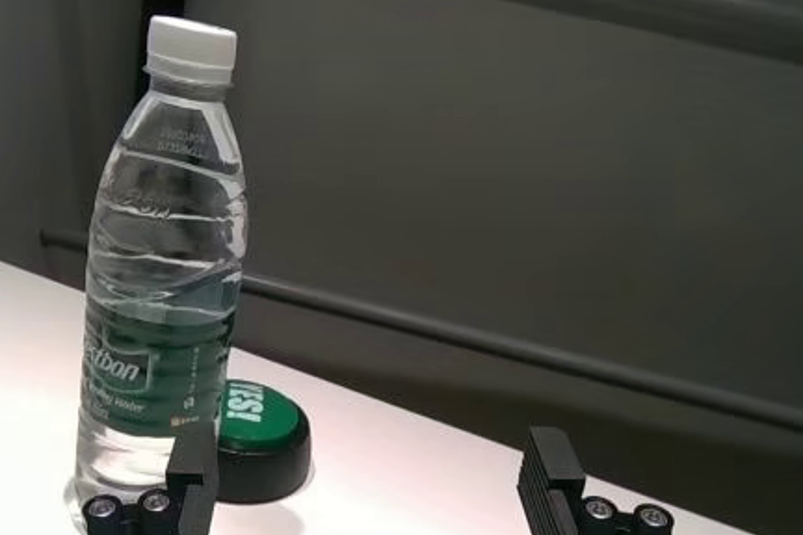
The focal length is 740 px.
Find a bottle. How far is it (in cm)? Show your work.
Pixel: (166, 244)
Edge pixels: (88, 263), (238, 280)
Apparent size = sqrt((238 - 88)**2 + (280 - 263)**2) = 151 px
Actual size ~ 5.8 cm
Distance from the camera = focal length * actual size / apparent size = 740 * 5.8 / 151 = 28.4 cm
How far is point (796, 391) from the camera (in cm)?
88.6
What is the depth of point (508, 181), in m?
0.871
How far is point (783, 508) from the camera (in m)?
0.952
